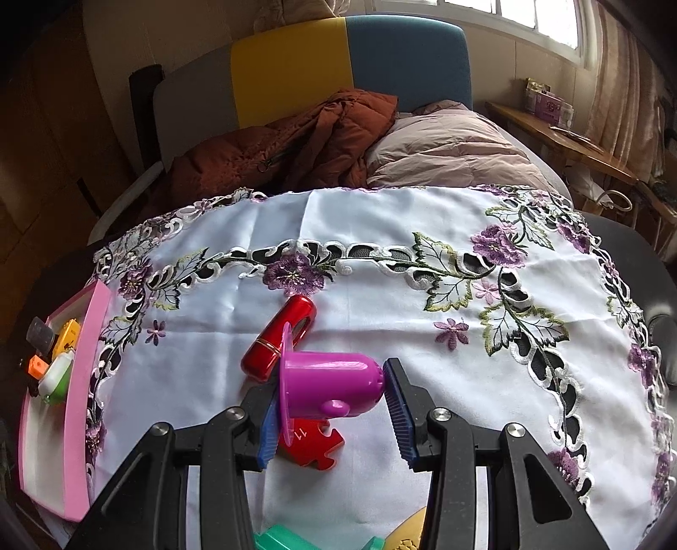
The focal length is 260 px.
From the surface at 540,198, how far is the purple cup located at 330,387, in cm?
42.0 centimeters.

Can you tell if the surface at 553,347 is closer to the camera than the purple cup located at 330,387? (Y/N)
N.

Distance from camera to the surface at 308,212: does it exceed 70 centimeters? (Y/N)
N.

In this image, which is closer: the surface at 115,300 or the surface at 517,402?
The surface at 517,402.

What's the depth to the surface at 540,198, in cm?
29.2 centimeters.

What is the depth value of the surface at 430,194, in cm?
29.9 centimeters.

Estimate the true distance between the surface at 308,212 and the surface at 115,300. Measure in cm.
28.0 centimeters.

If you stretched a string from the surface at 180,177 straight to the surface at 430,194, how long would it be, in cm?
62.5 centimeters.

